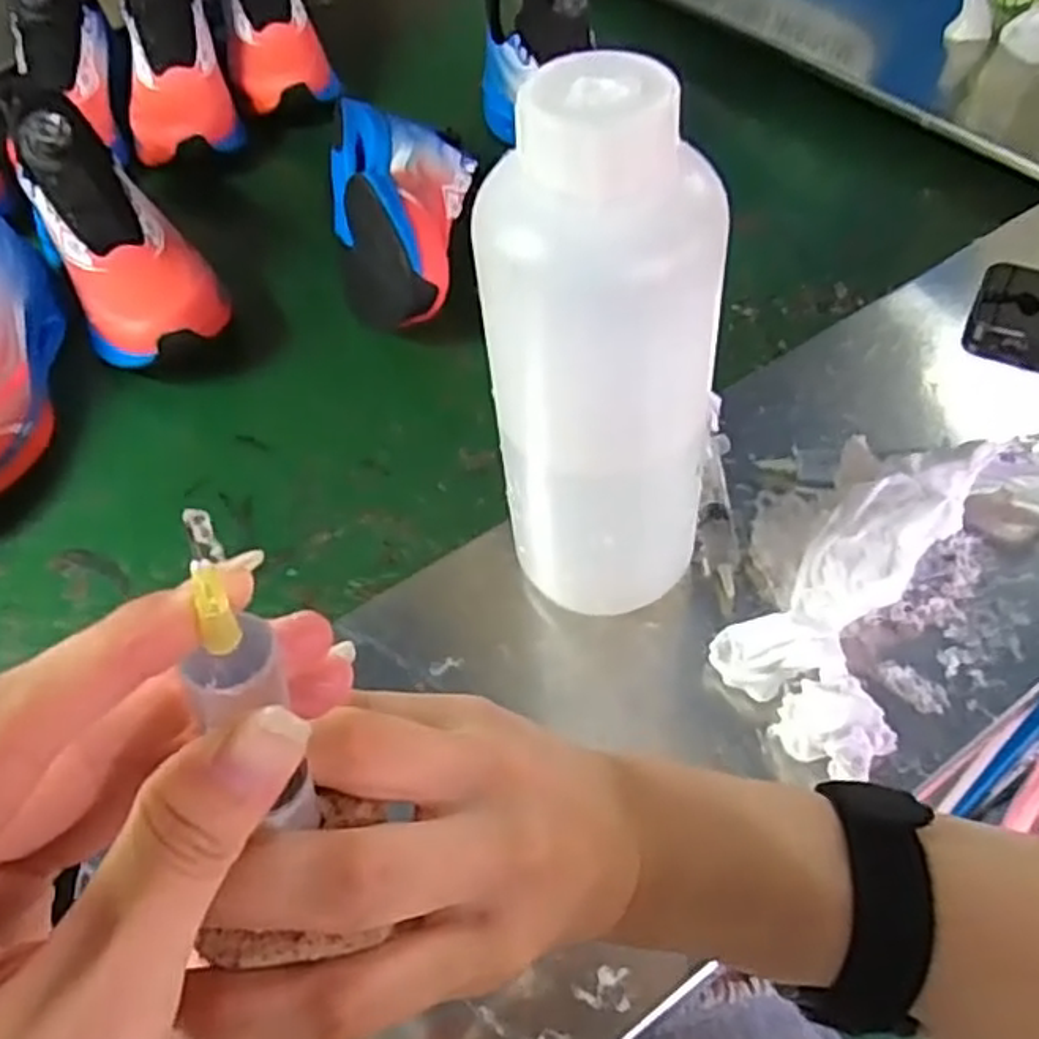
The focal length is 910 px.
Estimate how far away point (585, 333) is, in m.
0.345
